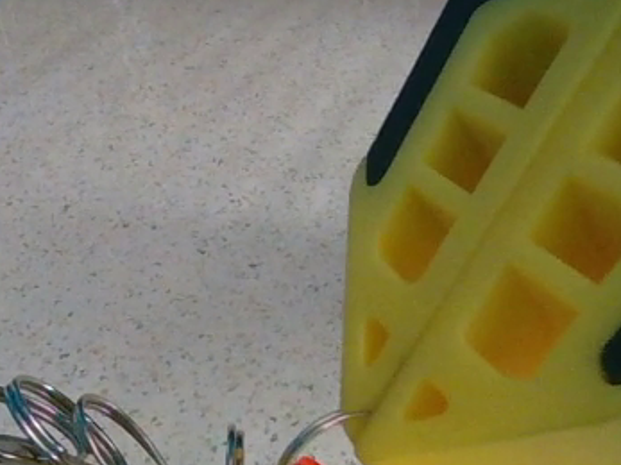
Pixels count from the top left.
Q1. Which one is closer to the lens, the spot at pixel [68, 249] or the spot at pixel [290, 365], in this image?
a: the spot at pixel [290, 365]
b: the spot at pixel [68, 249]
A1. a

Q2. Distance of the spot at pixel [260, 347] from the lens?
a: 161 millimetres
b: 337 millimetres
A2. b

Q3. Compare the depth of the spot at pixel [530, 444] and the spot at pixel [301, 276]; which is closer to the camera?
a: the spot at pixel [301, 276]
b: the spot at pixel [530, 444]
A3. b

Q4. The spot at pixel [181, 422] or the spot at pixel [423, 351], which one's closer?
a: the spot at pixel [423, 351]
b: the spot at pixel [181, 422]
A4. a

